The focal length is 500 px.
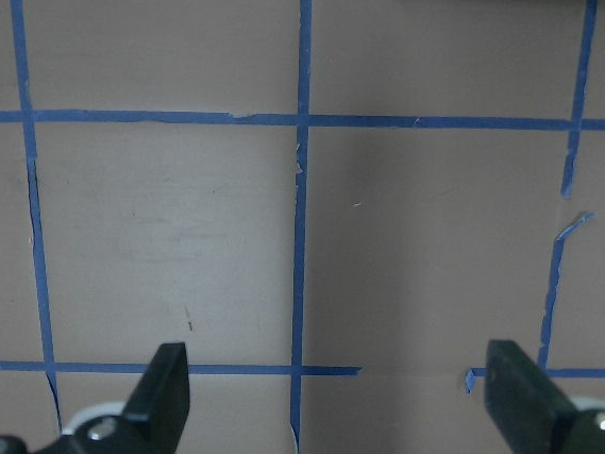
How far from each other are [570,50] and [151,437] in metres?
0.451

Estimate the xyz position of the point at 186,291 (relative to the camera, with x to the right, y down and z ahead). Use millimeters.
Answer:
(-107, 60, 457)

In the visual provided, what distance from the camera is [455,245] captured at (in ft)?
1.494

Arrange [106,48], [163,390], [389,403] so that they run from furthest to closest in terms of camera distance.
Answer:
[389,403] → [106,48] → [163,390]

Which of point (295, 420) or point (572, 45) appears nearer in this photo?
point (572, 45)

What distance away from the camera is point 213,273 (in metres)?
0.454

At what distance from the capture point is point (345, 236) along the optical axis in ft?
1.481

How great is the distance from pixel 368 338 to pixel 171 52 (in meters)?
0.311

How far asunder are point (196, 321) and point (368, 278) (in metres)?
0.166

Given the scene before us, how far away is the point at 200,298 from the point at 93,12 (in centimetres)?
26.0

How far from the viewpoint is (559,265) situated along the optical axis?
460 mm

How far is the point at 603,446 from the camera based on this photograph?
9.1 cm

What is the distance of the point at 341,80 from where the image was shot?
16.70 inches

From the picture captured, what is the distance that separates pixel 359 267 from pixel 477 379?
0.164 meters

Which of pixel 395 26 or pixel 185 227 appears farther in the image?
pixel 185 227

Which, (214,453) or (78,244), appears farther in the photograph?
(214,453)

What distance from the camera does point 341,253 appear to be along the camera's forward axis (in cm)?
45.5

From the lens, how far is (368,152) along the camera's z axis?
0.437 meters

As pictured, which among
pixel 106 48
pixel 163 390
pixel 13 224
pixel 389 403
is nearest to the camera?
pixel 163 390

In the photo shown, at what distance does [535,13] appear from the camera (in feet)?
1.361

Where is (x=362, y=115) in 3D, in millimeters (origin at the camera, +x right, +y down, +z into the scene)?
(51, -96, 430)

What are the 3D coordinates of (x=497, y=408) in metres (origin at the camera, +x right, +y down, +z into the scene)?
(0.053, 0.050, 0.136)

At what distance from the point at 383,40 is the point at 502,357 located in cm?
34.4
